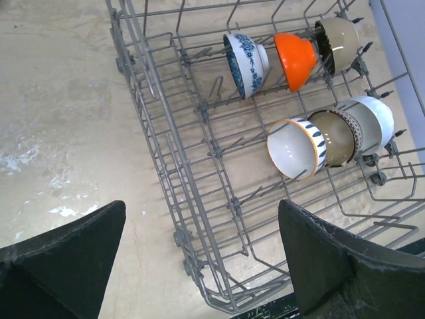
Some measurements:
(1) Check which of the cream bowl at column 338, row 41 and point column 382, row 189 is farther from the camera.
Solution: Point column 382, row 189.
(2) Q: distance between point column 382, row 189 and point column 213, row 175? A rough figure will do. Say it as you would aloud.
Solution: Forty-two centimetres.
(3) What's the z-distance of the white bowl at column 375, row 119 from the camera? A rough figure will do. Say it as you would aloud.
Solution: Forty-seven centimetres.
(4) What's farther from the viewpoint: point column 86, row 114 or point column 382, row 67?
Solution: Point column 382, row 67.
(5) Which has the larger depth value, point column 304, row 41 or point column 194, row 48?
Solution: Point column 194, row 48.
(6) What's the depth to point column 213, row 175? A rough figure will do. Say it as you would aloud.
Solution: Fifty centimetres.
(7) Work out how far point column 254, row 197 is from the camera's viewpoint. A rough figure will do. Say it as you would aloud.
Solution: Fifty-two centimetres.
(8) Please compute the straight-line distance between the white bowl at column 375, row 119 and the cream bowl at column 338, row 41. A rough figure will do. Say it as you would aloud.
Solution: Sixteen centimetres.
